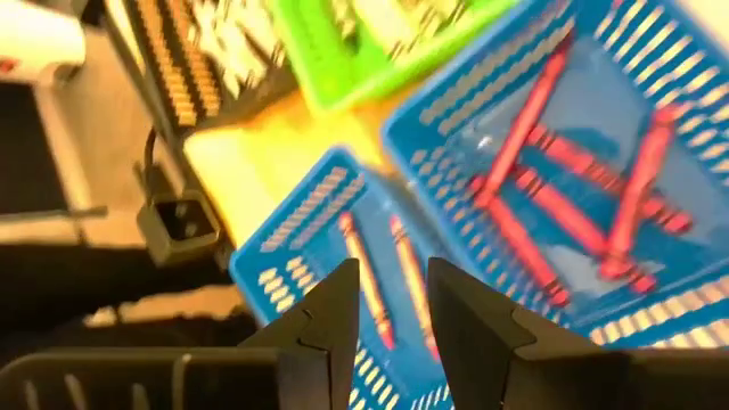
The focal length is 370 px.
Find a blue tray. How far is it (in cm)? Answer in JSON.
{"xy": [646, 64], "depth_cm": 15.0}
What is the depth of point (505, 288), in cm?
16.5
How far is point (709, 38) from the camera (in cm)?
11.6
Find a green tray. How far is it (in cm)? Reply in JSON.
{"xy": [347, 78], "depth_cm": 22.4}
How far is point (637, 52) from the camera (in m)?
0.15
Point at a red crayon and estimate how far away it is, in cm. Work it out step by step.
Position in the image: (658, 137)
Edges: (609, 277), (667, 108)
Apparent size = √((667 - 609)² + (277 - 108)²) = 179 px
Actual size ≈ 7.7 cm
Distance = focal length · actual size / apparent size = 370 · 7.7 / 179 = 15.9 cm
